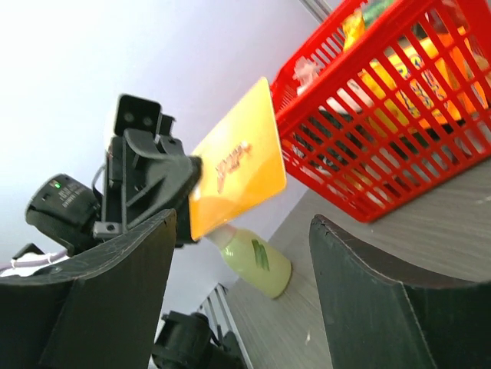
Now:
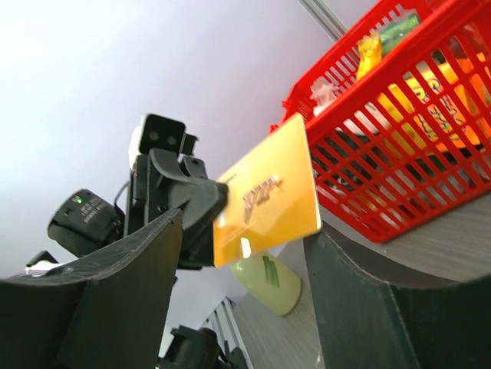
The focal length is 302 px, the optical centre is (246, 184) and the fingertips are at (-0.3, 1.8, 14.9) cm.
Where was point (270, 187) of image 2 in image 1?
[240, 155]
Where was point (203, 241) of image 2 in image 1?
[181, 217]
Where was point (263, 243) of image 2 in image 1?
[236, 210]
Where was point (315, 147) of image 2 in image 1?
[299, 127]
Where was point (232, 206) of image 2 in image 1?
[205, 178]
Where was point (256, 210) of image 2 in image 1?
[228, 178]
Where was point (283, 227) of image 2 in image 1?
[253, 192]
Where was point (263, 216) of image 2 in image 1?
[235, 184]
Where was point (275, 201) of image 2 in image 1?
[245, 167]
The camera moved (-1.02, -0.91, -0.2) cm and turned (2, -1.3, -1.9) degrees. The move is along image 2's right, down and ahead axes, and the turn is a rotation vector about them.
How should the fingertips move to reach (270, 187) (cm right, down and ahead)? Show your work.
In image 1: (240, 155)
Lens distortion: small
With the camera's turn undone = (240, 155) rotated by (-2, 1.3, 1.9) degrees = (248, 166)
Shift in x = 248 - 270 = -22 px
Pixels from centre = 248 - 246 = 2 px
Depth = (focal length × move right - pixels from centre × move ahead) / shift = (302 × (-1.02) - 2 × (-0.2)) / (-22) = (-308.04 - (-0.4)) / (-22) = -307.64 / (-22) = 14.0 cm
Right of the camera = (x - centre x) × depth / focal length = (270 - 246) × 14.0 / 302 = 1.1 cm
Down from the camera = (y - centre y) × depth / focal length = (187 - 184) × 14.0 / 302 = 0.1 cm
Offset = (right, down, depth) - fingertips = (1.1, 0.1, 14.0) - (-0.3, 1.8, 14.9) = (1.4, -1.7, -0.9) cm
Would closing now pinch that exact spot? maybe
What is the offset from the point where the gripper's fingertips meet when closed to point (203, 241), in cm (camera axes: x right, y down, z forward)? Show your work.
In image 1: (181, 217)
Lens distortion: small
With the camera's turn undone = (181, 217) rotated by (-2, 1.3, 1.9) degrees = (187, 225)
Shift in x = 187 - 203 = -16 px
Pixels from centre = 187 - 246 = -59 px
Depth = (focal length × move right - pixels from centre × move ahead) / shift = (302 × (-1.02) - (-59) × (-0.2)) / (-16) = (-308.04 - 11.8) / (-16) = -319.84 / (-16) = 20.0 cm
Right of the camera = (x - centre x) × depth / focal length = (203 - 246) × 20.0 / 302 = -2.8 cm
Down from the camera = (y - centre y) × depth / focal length = (241 - 184) × 20.0 / 302 = 3.8 cm
Offset = (right, down, depth) - fingertips = (-2.8, 3.8, 20.0) - (-0.3, 1.8, 14.9) = (-2.5, 2.0, 5.1) cm
Would closing now pinch that exact spot? no
